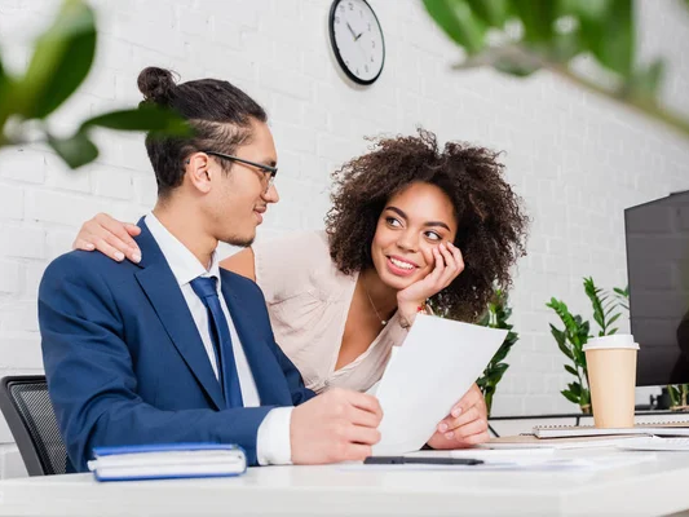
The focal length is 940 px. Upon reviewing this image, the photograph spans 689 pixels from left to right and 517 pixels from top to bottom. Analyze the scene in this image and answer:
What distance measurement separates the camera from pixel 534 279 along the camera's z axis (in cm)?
399

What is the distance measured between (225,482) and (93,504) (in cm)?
13

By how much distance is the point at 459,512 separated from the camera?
72 centimetres

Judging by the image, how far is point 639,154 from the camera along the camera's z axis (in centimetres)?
483

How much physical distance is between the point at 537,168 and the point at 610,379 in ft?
8.01

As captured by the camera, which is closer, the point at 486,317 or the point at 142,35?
the point at 142,35

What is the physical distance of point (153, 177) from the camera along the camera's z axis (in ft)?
8.14

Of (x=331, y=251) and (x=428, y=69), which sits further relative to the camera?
(x=428, y=69)

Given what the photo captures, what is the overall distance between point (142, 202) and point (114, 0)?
7.22 ft

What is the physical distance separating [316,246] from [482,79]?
1.78 meters

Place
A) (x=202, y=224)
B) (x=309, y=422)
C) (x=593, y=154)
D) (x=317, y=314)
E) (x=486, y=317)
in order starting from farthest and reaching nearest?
(x=593, y=154) > (x=486, y=317) > (x=317, y=314) > (x=202, y=224) > (x=309, y=422)

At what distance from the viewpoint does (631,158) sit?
15.6ft

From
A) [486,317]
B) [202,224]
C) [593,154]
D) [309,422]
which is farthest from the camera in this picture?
[593,154]

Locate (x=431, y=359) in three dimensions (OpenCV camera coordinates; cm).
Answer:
(12, 14, 127)

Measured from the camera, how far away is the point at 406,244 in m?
2.20

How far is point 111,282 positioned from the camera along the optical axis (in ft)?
5.21

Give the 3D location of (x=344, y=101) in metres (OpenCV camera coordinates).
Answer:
(0.00, -0.53, 3.15)

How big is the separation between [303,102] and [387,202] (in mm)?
758

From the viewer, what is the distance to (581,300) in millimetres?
4314

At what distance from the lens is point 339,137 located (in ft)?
10.2

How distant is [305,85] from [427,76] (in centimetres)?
70

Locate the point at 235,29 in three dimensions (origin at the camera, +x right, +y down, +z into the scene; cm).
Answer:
(-32, -68, 280)

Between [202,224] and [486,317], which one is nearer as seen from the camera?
[202,224]
